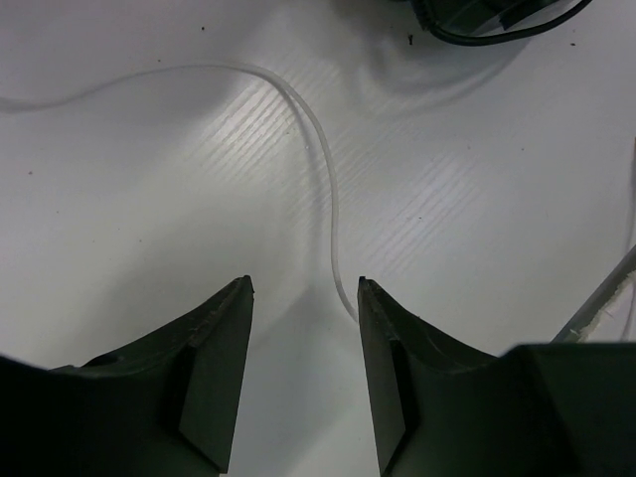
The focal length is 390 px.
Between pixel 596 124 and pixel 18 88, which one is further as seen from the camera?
pixel 596 124

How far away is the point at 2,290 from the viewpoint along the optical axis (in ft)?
0.540

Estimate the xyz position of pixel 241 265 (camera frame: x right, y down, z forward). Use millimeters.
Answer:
(-38, 13, 187)

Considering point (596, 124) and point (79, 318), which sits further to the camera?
point (596, 124)

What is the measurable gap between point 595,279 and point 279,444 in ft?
0.689

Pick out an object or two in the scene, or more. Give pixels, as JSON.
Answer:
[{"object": "thin white cable", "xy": [332, 178]}]

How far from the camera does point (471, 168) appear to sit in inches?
8.23

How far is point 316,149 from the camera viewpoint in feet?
0.620

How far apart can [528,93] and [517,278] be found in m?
0.103

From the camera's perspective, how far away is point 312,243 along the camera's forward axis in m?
0.194

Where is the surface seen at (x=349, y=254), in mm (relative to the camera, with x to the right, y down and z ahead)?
(14, 8, 199)

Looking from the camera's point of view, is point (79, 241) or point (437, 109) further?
point (437, 109)

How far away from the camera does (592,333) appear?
0.234m

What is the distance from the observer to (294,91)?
18.3 cm

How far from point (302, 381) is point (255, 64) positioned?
6.16 inches

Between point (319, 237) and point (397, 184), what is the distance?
4.9 cm

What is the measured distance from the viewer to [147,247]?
176 millimetres

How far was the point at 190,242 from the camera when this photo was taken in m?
0.180
